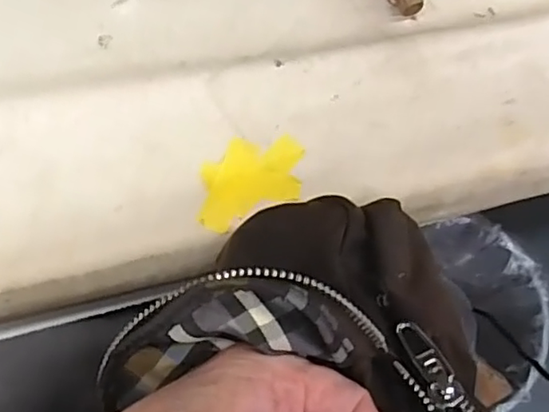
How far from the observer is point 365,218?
0.798ft

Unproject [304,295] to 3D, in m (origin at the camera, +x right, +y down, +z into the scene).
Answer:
(0.008, 0.026, 0.177)

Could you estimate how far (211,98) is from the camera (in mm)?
286

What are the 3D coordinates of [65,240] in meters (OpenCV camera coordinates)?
(-0.094, 0.016, 0.260)

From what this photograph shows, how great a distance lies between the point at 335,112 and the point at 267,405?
0.162 meters

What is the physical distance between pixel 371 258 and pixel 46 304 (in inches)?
5.84

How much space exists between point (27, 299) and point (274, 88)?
0.499 feet

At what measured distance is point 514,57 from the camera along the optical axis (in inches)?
12.34

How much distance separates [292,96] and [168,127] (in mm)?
62

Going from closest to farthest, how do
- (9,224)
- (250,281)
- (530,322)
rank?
1. (250,281)
2. (9,224)
3. (530,322)

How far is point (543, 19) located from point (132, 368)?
263mm

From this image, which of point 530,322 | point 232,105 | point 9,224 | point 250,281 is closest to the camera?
point 250,281

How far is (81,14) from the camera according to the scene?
0.963 ft

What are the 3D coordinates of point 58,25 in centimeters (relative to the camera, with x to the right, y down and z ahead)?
(-10.8, -9.0, 29.0)

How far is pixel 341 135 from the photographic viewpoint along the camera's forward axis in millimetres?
293

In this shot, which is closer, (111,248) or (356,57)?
(111,248)

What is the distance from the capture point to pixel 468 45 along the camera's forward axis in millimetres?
310

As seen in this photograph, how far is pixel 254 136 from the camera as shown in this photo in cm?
28.7

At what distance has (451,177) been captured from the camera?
29.3 cm

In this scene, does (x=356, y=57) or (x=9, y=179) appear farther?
(x=356, y=57)

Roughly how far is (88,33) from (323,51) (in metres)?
0.117

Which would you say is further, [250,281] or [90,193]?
[90,193]

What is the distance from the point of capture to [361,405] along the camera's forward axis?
19.3 centimetres
